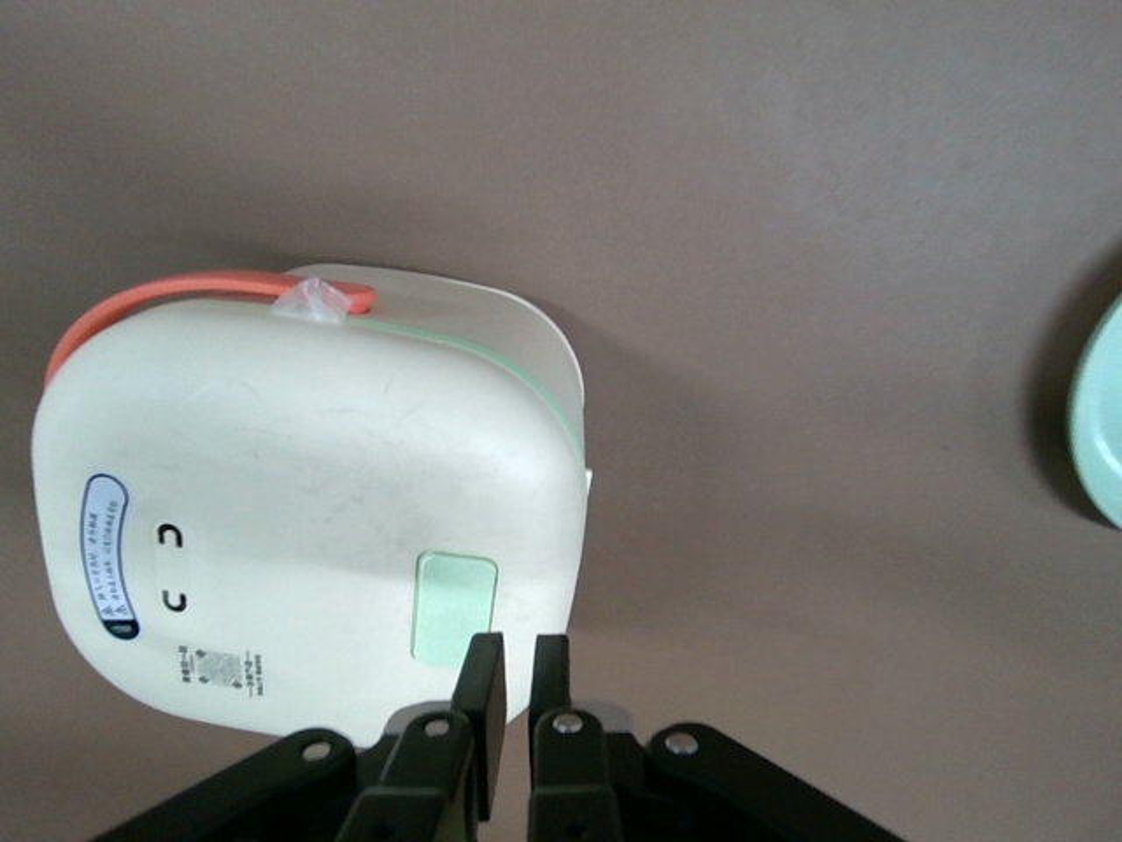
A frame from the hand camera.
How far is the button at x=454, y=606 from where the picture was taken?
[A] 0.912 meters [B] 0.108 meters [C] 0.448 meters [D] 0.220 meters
D
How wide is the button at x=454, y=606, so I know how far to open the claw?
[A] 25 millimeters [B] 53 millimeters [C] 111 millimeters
A
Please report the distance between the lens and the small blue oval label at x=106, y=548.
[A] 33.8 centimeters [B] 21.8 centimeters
B
